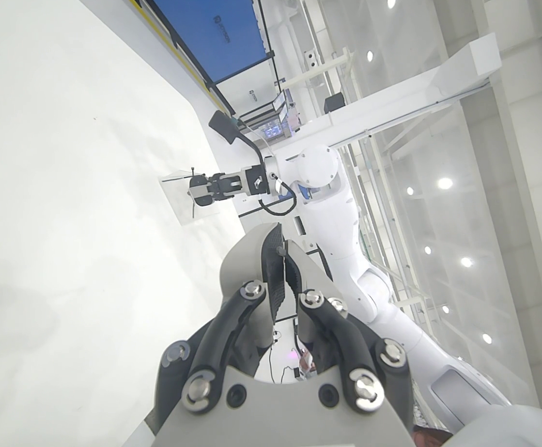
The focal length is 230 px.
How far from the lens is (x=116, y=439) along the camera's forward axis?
180 mm

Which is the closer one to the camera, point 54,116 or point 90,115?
point 54,116

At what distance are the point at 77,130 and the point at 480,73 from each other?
293.5 cm

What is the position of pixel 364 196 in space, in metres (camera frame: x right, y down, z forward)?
(1.962, -0.562, 4.530)

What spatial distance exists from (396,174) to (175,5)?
3.796 meters

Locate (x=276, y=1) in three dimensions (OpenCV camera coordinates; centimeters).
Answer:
(9.4, -338.1, 355.2)

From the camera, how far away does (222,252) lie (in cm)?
53.4

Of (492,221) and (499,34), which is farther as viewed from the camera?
(492,221)

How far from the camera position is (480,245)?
8.843ft

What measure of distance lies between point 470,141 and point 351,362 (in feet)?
11.707

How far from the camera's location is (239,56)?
100.21 inches

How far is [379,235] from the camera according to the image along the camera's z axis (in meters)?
4.561

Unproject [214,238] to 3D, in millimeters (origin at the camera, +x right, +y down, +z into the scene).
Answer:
(-133, 36, 527)

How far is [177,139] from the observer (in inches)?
21.14

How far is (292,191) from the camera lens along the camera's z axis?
0.428 m

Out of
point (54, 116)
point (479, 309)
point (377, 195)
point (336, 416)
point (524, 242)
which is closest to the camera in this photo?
point (336, 416)

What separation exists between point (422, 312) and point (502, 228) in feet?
7.866

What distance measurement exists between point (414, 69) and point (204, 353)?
3940 millimetres

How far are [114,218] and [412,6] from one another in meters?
3.974

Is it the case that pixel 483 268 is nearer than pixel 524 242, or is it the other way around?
pixel 524 242

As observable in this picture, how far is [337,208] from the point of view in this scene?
0.419 m

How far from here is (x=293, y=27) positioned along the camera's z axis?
371.2cm

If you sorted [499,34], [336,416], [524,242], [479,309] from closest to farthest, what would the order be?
[336,416] < [499,34] < [524,242] < [479,309]
